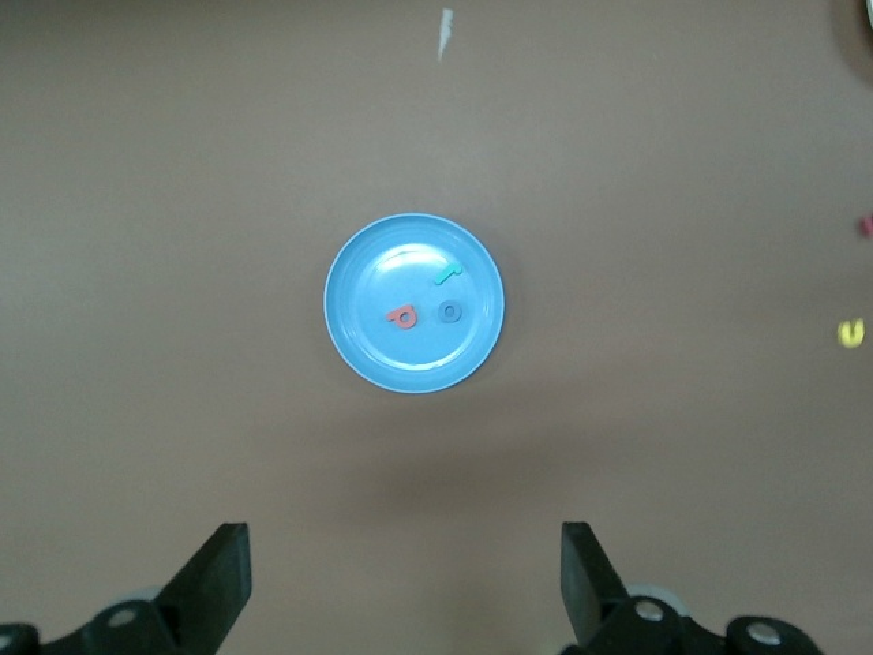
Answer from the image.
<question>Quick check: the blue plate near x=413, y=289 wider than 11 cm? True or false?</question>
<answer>true</answer>
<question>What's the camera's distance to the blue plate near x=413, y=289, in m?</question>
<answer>approx. 0.592 m</answer>
